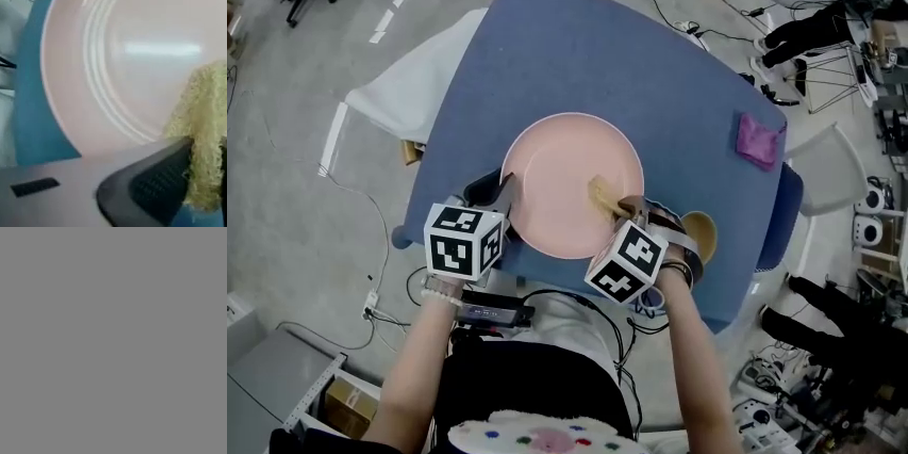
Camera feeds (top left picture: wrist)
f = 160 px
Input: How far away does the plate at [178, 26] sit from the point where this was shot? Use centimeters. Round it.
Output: 12 cm
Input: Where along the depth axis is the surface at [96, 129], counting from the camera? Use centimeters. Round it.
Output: 14 cm
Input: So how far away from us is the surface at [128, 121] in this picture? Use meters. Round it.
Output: 0.13 m
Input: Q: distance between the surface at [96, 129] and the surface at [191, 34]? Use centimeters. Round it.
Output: 11 cm
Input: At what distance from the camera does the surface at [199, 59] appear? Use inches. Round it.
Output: 5 in
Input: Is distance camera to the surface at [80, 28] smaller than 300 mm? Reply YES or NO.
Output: YES
